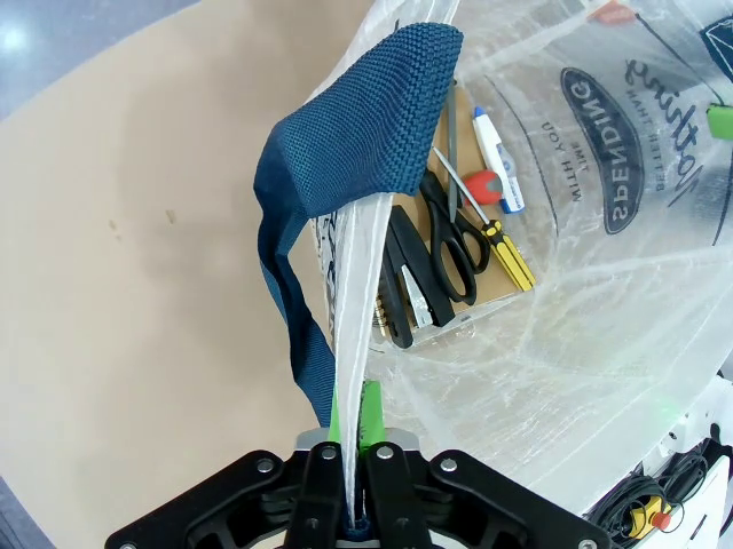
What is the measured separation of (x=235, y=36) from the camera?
1.128 feet

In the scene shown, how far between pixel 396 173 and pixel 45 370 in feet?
1.447

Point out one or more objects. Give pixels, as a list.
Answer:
- yellow-handled screwdriver [505, 246]

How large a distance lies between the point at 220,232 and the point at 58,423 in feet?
0.927

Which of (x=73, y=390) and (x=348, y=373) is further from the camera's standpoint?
(x=73, y=390)

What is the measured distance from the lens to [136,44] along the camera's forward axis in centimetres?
32.0

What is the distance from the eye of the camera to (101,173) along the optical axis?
1.088 feet

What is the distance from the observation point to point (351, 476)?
0.322 feet

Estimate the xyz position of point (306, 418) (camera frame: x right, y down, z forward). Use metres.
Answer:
(-0.071, 0.125, 0.410)

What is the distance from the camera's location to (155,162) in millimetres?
345

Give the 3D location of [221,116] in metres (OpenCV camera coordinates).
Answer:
(-0.148, -0.174, 0.354)

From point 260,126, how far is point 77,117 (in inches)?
7.86

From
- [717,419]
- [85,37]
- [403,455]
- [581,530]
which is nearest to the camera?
[581,530]

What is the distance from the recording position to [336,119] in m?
0.108

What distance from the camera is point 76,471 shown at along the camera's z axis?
1.156ft

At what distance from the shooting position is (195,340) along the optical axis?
1.228ft

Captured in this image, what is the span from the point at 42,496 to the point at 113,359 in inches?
9.03

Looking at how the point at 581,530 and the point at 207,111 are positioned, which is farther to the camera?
the point at 207,111
